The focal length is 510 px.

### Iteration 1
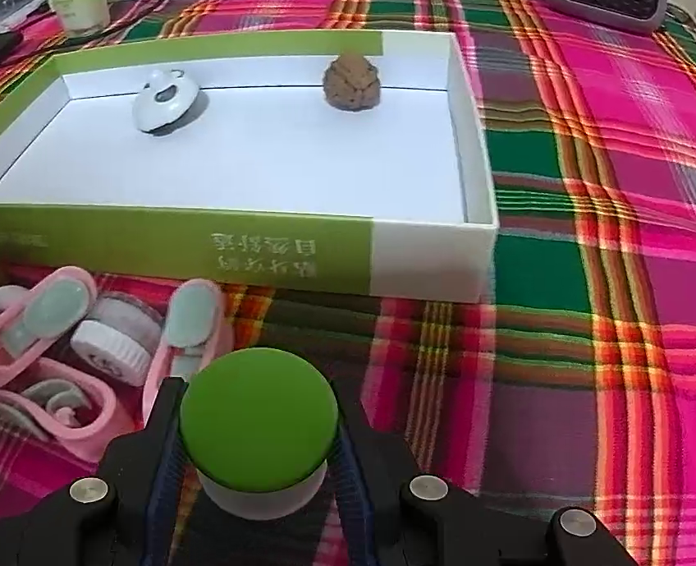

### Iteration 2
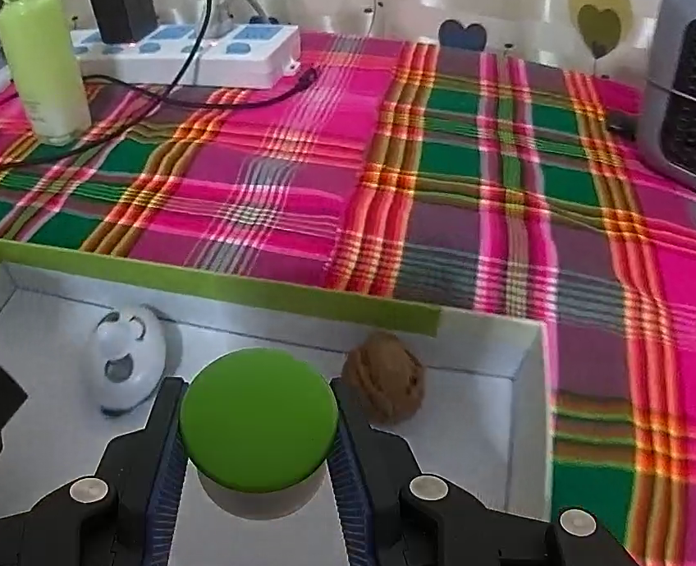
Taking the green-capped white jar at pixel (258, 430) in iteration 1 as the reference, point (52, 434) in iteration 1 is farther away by 2.1 cm.
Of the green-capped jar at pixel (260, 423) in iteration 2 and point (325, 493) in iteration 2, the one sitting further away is point (325, 493) in iteration 2.
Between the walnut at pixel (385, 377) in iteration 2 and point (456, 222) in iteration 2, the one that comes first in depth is the walnut at pixel (385, 377) in iteration 2.
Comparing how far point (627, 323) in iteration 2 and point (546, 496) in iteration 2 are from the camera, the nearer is point (546, 496) in iteration 2.
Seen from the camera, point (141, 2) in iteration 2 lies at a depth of 36.0 cm.
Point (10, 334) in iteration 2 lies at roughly 19.6 cm from the camera.
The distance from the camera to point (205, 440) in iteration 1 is 9.6 cm.
